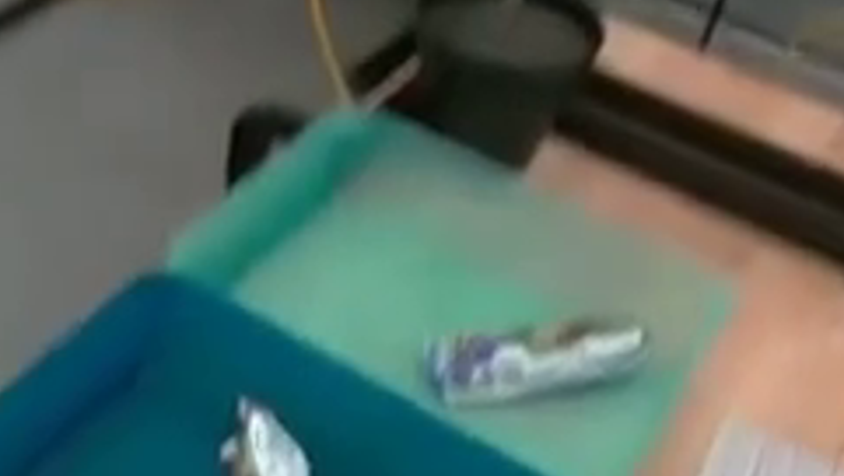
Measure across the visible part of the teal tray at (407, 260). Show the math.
Real size ≈ 26.4 cm
Edge pixels: (264, 170), (679, 405)
Size in the image = √((679 − 264)² + (405 − 170)²) = 477 px
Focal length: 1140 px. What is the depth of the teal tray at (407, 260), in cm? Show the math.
Distance = focal length × real size ÷ size in the image = 1140 × 26.4 ÷ 477 = 63.1 cm
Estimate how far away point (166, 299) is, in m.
0.582
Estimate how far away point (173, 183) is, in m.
2.097
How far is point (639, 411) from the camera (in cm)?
62.6
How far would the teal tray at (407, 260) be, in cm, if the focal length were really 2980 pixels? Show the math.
Distance = focal length × real size ÷ size in the image = 2980 × 26.4 ÷ 477 = 164.9 cm
